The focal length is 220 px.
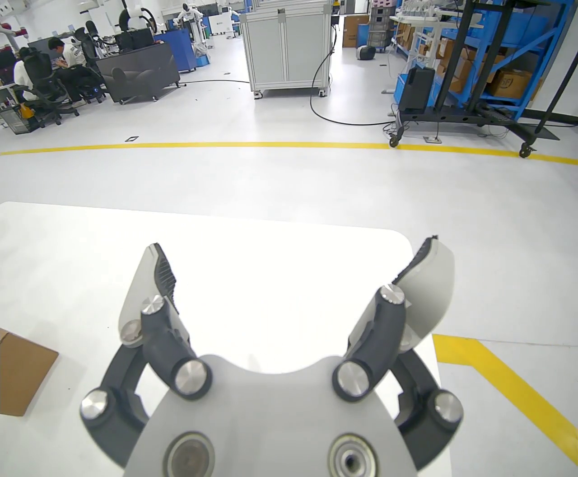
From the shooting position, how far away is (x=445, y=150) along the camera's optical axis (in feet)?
5.215

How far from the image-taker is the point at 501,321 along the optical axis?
77.4cm

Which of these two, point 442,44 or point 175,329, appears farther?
point 442,44

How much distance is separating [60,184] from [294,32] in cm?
246.5

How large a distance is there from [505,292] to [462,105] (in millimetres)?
1807

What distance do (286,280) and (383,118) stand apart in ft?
7.542

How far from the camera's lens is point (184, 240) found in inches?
14.64

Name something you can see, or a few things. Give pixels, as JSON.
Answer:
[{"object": "carton", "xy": [20, 372]}]

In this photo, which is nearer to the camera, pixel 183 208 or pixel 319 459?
pixel 319 459

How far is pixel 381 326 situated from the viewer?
7.2cm

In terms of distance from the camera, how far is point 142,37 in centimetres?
175.1

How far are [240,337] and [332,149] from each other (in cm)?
169.9

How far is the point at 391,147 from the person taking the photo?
5.451 ft

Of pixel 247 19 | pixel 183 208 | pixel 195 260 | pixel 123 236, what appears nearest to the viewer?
pixel 195 260

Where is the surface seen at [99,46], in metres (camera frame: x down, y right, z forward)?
(-1.673, -1.705, 1.732)

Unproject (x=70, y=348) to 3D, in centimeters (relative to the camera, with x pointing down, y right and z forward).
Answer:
(16.1, -29.4, 26.5)

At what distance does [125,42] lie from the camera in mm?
1693

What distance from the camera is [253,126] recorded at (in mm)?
2053
